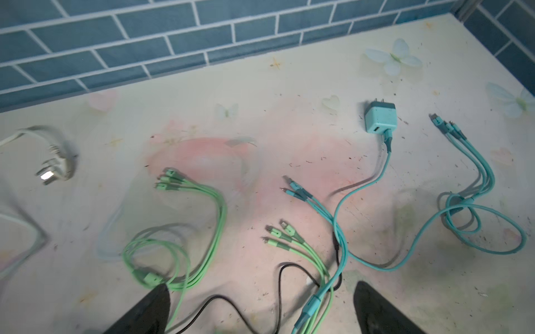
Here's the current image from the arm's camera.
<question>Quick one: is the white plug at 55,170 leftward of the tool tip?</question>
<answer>yes</answer>
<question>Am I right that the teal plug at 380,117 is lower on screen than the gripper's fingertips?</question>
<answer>no</answer>
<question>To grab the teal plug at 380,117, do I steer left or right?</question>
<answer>right</answer>
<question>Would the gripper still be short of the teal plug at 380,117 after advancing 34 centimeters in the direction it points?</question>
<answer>no</answer>
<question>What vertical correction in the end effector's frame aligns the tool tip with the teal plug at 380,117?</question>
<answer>up 3.9 centimeters</answer>
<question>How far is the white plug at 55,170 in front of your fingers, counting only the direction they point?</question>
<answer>around 19.6 centimeters</answer>
